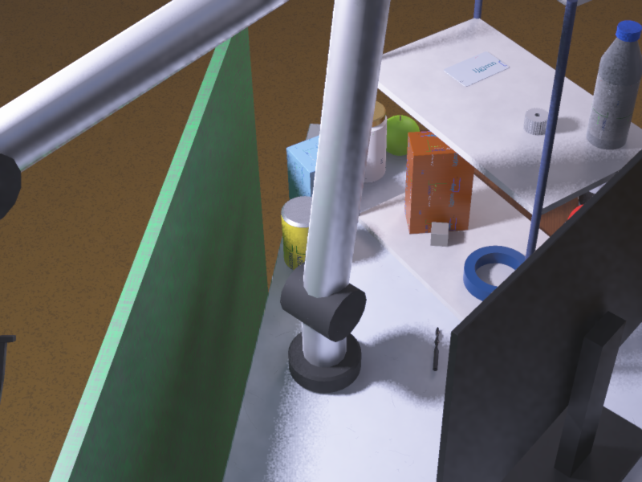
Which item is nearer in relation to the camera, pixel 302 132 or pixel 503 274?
pixel 503 274

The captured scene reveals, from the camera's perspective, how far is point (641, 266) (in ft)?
4.311

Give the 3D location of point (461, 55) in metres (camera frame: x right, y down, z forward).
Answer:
(0.216, -0.283, 1.614)

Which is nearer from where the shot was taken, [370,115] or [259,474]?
[370,115]

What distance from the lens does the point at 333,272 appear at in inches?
56.00

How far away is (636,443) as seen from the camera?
1.465 meters

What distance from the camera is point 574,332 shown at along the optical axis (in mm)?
1221

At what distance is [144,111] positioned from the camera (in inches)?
128.24

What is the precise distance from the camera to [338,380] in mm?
1533

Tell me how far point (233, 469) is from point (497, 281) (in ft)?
1.742

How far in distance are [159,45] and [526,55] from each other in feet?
2.375

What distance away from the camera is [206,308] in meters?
1.763

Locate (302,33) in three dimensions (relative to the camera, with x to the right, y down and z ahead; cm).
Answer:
(-6.4, -70.1, 356.1)

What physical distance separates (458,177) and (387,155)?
27.8cm

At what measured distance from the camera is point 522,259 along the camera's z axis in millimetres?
1694

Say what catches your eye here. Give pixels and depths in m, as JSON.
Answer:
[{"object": "gear", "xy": [535, 121], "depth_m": 1.454}, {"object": "card", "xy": [476, 68], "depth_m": 1.587}]

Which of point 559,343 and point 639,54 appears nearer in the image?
point 559,343

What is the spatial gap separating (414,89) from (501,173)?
22.0 cm
